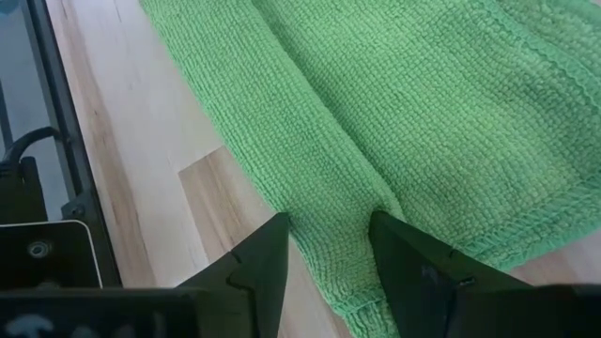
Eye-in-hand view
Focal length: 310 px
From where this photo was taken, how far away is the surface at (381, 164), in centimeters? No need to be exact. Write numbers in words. eleven centimetres
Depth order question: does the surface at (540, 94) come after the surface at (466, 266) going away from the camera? yes
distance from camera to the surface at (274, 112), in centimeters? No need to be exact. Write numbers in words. twelve centimetres
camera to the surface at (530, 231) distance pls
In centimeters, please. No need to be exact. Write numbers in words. nine centimetres
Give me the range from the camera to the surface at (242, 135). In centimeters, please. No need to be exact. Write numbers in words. twelve centimetres
